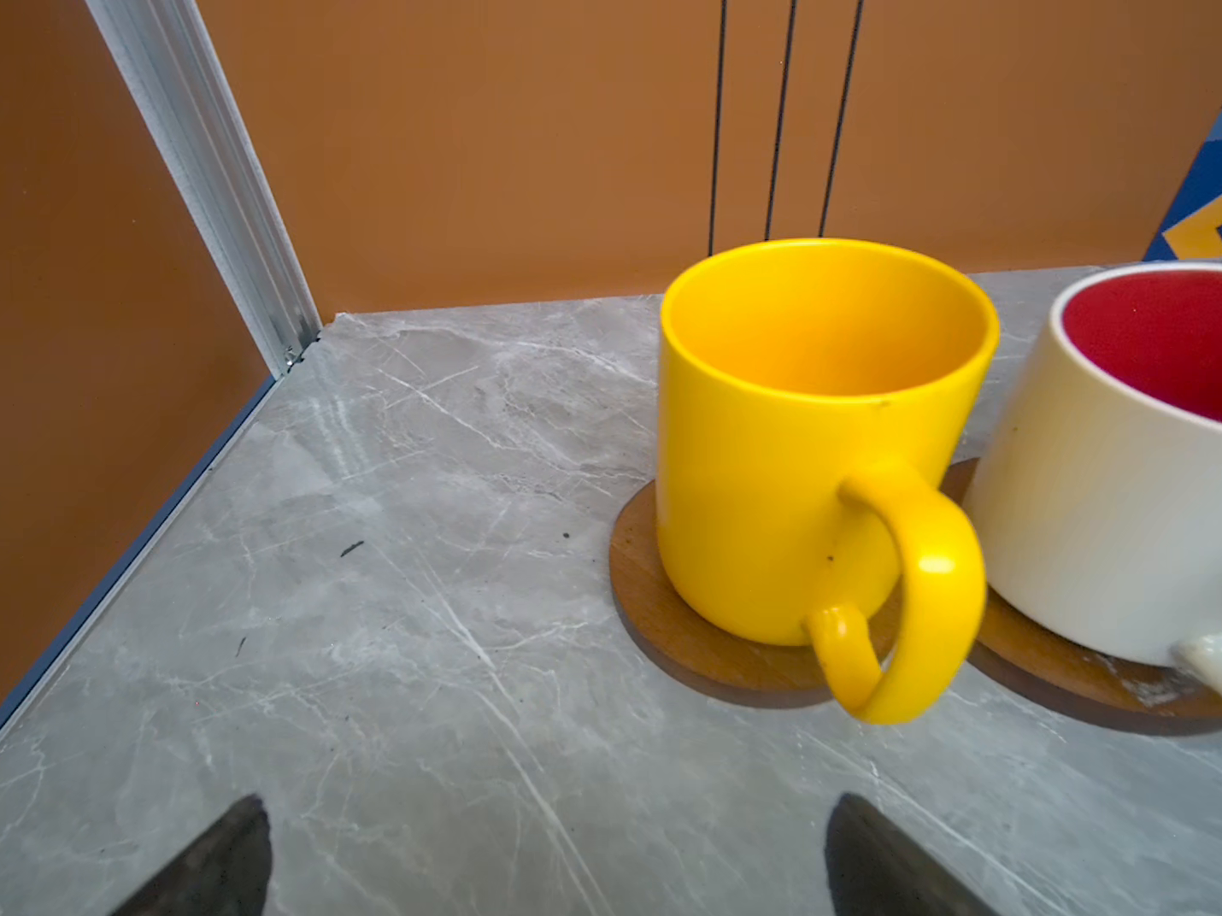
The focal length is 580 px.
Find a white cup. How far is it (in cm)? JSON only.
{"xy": [1177, 500], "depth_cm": 14.0}
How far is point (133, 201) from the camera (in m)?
0.36
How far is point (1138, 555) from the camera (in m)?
0.15
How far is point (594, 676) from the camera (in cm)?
21.0
